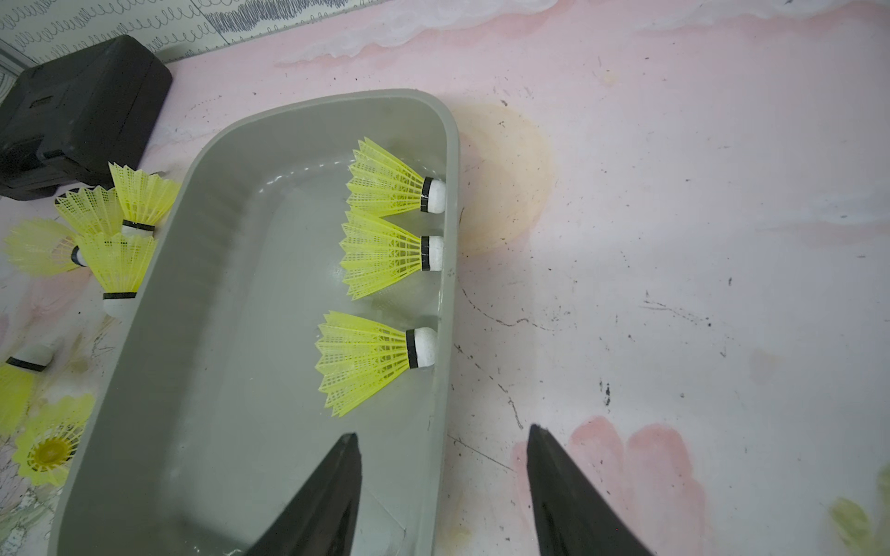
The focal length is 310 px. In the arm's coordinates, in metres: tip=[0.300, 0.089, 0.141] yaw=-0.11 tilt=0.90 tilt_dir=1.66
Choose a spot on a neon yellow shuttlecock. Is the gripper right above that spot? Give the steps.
Neon yellow shuttlecock: at (390, 190)
Where the gripper would land: (487, 433)
Error right in the image ≈ -0.061 m
Error up in the image ≈ 0.159 m
Image right, in the arm's axes = (cos(yaw), sin(yaw)) = (cos(-0.11), sin(-0.11)) = (0.994, -0.110)
Image up, in the arm's axes = (-sin(yaw), cos(yaw)) = (0.110, 0.994)
Move = error right · image right + error up · image up = -0.061 · (0.994, -0.110) + 0.159 · (0.110, 0.994) = (-0.043, 0.165) m
Goal = tip + move = (0.300, 0.089) + (-0.043, 0.165) = (0.257, 0.254) m
Distance to move = √((-0.043)² + 0.165²) = 0.171 m
Lined up (within 0.02 m)? 0.171 ≥ 0.02, so no
